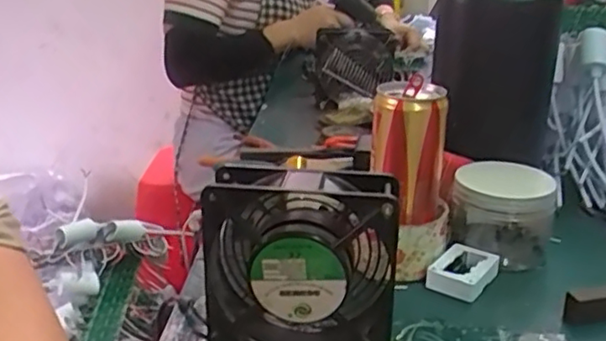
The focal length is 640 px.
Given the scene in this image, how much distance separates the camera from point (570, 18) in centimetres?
65.4

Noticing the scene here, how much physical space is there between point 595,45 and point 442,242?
0.256 metres

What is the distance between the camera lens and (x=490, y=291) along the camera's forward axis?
19.41 inches

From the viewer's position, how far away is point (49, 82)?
1.925 m

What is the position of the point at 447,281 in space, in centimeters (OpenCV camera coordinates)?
(11.1, 8.5, 48.5)

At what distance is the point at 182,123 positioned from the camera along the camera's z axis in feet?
4.478

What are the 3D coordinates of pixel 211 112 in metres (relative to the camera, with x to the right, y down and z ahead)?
(-0.193, -0.122, 1.334)

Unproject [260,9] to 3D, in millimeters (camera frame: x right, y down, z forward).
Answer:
(-86, -327, 1294)

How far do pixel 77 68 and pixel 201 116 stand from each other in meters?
0.764

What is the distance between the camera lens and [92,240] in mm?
813

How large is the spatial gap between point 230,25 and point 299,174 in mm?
922

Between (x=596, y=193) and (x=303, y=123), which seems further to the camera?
(x=303, y=123)

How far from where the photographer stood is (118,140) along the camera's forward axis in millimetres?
2022

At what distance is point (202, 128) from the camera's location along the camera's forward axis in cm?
133.1

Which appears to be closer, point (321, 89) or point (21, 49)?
point (321, 89)

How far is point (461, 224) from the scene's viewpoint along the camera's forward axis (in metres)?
0.583

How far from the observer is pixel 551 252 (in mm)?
549

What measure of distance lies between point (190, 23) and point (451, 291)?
0.922 meters

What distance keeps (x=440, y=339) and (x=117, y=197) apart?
1.747 m

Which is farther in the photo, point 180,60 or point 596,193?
point 180,60

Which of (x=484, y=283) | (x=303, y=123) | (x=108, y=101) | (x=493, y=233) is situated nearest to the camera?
(x=484, y=283)

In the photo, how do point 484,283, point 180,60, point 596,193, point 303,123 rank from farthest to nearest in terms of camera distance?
point 180,60, point 303,123, point 596,193, point 484,283

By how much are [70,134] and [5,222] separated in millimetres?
1678
